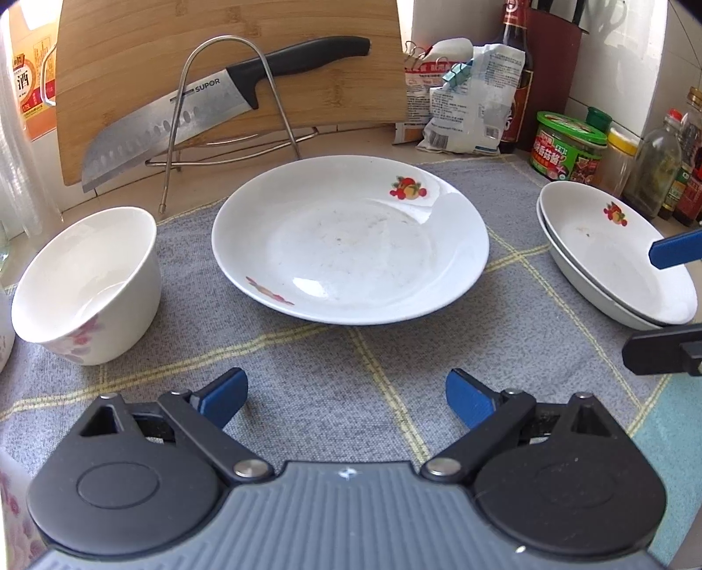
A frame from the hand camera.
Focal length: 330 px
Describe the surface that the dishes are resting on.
The dishes rest on a grey cloth with yellow stripes, spread over a counter.
Range to the bowl at x=88, y=285?
171 millimetres or so.
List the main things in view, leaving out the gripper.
There are white plates and bowls, a knife, a wire rack, a wooden cutting board, a cloth, bottles, a green-lidded container and some food packets.
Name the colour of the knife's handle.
Black.
